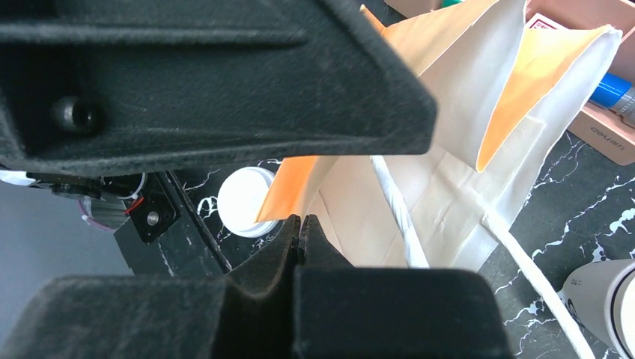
Looking at the spot at (57, 123) and the spot at (608, 151), the camera sits closer to the spot at (57, 123).
In this image, the depth of the spot at (576, 253) is roughly 12.1 inches.
Relative to the camera, the spot at (214, 95) sits at a depth of 2.6 inches.
